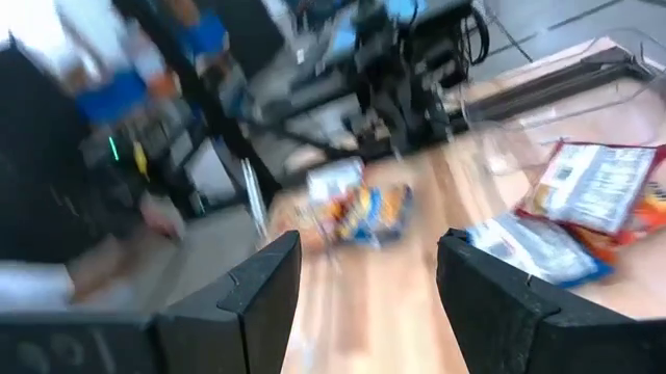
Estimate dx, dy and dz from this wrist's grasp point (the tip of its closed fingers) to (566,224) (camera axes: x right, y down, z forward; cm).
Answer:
(25.4, 2.0, 27.9)

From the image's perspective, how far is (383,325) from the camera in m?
0.439

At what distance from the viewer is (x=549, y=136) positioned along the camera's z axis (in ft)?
1.830

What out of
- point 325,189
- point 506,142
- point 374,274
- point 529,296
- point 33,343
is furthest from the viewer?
point 325,189

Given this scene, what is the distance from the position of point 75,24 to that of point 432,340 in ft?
7.560

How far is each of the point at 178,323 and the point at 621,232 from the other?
0.442 meters

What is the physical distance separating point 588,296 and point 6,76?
7.302 ft

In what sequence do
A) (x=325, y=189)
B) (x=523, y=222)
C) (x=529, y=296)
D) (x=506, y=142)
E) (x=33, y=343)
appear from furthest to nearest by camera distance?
(x=325, y=189) > (x=506, y=142) > (x=523, y=222) > (x=529, y=296) > (x=33, y=343)

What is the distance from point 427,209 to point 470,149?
0.165 meters

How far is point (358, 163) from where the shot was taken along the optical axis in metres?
0.708

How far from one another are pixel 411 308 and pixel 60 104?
2040mm

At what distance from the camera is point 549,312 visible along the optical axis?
60 mm

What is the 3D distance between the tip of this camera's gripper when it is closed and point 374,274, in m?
0.416

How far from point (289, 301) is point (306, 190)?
68.6 cm

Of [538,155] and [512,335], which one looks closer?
[512,335]

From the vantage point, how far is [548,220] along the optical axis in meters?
0.401

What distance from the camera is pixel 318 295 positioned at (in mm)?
524

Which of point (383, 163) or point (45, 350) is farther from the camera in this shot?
point (383, 163)

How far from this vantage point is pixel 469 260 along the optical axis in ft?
0.277

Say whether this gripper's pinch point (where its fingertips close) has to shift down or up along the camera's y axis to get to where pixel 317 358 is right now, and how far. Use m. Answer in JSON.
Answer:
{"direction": "down", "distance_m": 0.202}

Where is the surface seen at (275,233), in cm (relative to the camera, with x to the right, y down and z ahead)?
(-12.8, 8.7, 70.2)

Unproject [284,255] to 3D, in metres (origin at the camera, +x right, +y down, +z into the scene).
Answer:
(-0.013, 0.016, 0.086)

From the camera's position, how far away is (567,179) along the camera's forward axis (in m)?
0.405

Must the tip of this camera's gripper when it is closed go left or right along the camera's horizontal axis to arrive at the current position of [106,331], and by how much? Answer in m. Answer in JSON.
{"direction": "left", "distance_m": 0.035}

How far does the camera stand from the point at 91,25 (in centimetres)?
181.5

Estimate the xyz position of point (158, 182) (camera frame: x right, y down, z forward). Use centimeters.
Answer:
(-44.0, -2.2, 83.3)
